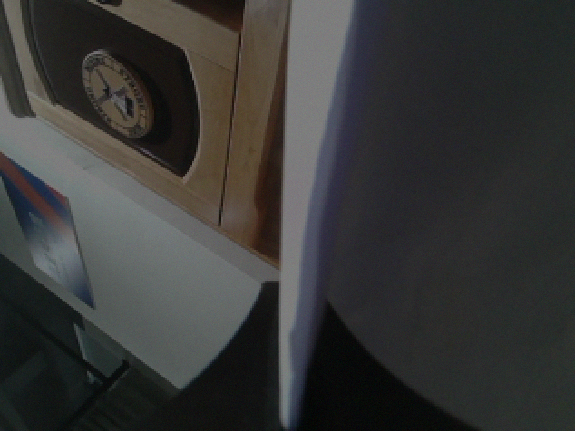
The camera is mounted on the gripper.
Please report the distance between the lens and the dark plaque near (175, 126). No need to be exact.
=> Looks like 75 cm.
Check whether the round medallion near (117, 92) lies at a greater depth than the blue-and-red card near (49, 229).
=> No
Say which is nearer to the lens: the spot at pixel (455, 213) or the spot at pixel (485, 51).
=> Closer: the spot at pixel (485, 51)
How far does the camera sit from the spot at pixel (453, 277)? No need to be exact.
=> About 41 cm from the camera.
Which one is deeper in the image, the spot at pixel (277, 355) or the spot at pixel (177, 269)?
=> The spot at pixel (177, 269), I'd say.
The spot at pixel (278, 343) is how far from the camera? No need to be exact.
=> 9 cm from the camera.
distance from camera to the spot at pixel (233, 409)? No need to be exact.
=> I'd say 6 cm.
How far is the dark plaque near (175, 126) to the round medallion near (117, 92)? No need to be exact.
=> It comes to 12 cm.
